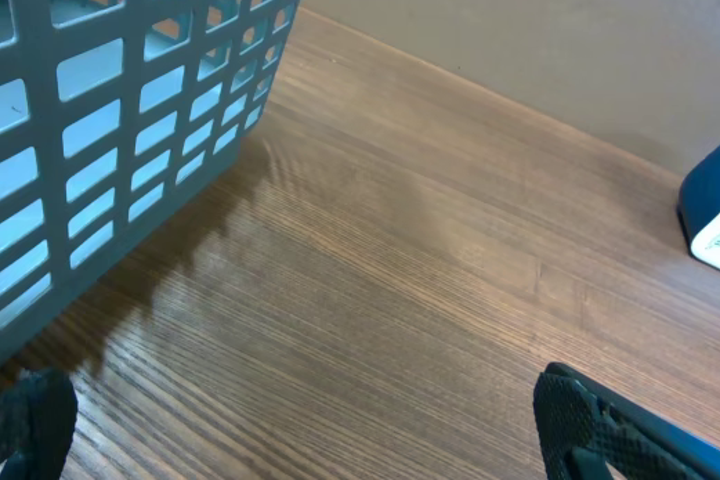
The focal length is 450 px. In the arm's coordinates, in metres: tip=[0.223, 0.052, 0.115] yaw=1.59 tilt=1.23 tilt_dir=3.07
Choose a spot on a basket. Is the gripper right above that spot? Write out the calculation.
Basket: pixel (13, 98)
Spot straight below the gripper: below the image
Gap right in the image ≈ -0.181 m
Gap up in the image ≈ 0.234 m
Image right, in the arm's axes = (cos(yaw), sin(yaw)) = (cos(1.59), sin(1.59)) = (-0.019, 1.000)
Image up, in the arm's axes = (-sin(yaw), cos(yaw)) = (-1.000, -0.019)
Move = gap right × image right + gap up × image up = -0.181 × (-0.019, 1.000) + 0.234 × (-1.000, -0.019) = (-0.231, -0.185) m
New position = tip + move = (0.223, 0.052) + (-0.231, -0.185) = (-0.008, -0.133) m
Distance to move = √((-0.231)² + (-0.185)²) = 0.296 m
Lined up (within 0.02 m)? 0.296 ≥ 0.02, so no
